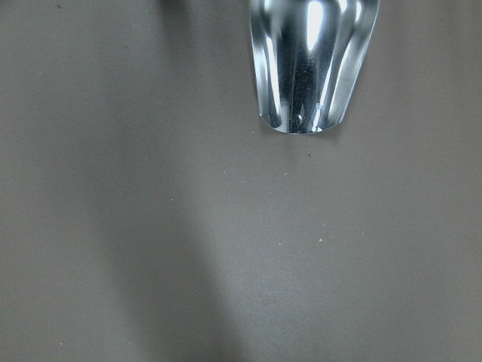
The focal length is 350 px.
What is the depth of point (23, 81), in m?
0.303
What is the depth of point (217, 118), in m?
0.309
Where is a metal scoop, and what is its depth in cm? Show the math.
Location: (310, 43)
Edge pixels: (254, 66), (360, 66)
Size in pixels = 360 - 254 = 106 px
Actual size ≈ 8.5 cm
Distance = focal length · actual size / size in pixels = 350 · 8.5 / 106 = 28.1 cm
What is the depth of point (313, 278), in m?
0.328
